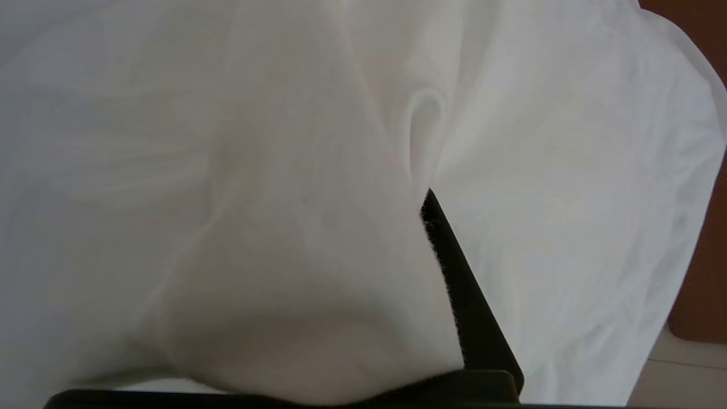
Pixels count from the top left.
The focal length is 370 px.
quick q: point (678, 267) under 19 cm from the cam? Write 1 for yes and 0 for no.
0
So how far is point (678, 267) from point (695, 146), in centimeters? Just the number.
11
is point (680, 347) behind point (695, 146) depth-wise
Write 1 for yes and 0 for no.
1
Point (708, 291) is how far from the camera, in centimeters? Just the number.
90
